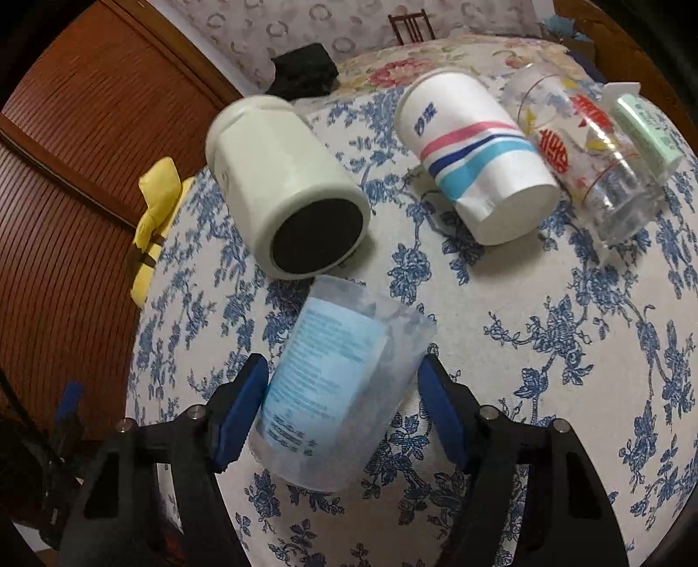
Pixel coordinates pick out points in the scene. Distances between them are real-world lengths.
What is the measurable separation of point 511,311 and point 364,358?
0.270 feet

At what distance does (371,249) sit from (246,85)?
230.8cm

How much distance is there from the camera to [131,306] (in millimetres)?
649

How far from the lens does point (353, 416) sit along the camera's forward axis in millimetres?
88

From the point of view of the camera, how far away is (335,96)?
792 mm

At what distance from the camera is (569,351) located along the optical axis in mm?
92

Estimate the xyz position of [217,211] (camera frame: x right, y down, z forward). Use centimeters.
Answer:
(-14.2, -9.3, 27.5)

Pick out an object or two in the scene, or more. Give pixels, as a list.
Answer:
- glass tumbler (588, 148)

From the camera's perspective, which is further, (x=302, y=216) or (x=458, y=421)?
(x=302, y=216)

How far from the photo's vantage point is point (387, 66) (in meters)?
0.746

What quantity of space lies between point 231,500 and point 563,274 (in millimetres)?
258

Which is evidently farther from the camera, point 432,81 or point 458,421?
point 432,81

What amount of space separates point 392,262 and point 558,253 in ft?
0.324

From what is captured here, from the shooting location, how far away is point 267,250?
0.128m

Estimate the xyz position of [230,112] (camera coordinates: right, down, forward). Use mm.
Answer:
(-82, -133, 153)

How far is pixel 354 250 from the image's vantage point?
0.163m

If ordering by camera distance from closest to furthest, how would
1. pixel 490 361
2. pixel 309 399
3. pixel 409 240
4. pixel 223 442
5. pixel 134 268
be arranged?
1. pixel 223 442
2. pixel 309 399
3. pixel 490 361
4. pixel 409 240
5. pixel 134 268

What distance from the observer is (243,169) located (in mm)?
130
